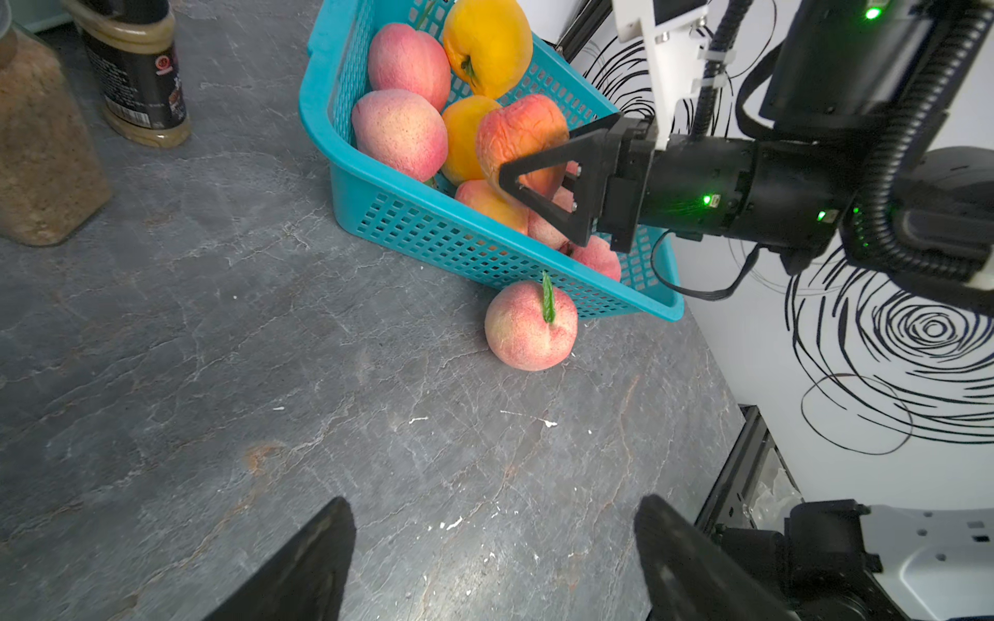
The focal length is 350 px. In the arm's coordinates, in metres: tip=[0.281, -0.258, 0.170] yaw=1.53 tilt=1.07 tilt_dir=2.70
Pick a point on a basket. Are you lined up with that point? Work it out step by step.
Basket: at (425, 231)
Where the gripper would land if it went straight down: (340, 506)
Gap right in the image: about 0.014 m
Gap up in the image: about 0.167 m
Image right, in the arm's axes = (cos(yaw), sin(yaw)) = (cos(1.53), sin(1.53)) = (0.041, 0.999)
Image up, in the arm's axes = (-sin(yaw), cos(yaw)) = (-0.999, 0.041)
Move = gap right * image right + gap up * image up = 0.014 * (0.041, 0.999) + 0.167 * (-0.999, 0.041) = (-0.166, 0.021) m
New position = tip + move = (0.281, -0.258) + (-0.166, 0.021) = (0.115, -0.237) m
Length of the move = sqrt((-0.166)^2 + 0.021^2) = 0.167 m
Lined up (within 0.02 m)? 0.167 >= 0.02, so no
